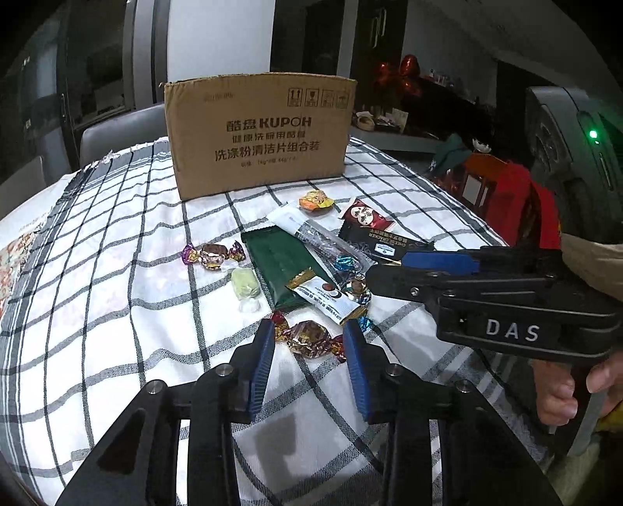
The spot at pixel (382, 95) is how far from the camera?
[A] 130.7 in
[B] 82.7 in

B

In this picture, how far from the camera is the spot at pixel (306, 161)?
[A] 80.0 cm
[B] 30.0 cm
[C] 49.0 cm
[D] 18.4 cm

B

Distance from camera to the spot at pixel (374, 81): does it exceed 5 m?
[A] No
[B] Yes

A

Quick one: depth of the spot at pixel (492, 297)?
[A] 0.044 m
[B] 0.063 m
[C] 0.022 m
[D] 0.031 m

B

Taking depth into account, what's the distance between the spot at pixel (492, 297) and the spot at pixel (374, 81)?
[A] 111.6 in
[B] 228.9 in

A

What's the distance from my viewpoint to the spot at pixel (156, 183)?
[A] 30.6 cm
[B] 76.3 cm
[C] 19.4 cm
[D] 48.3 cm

A

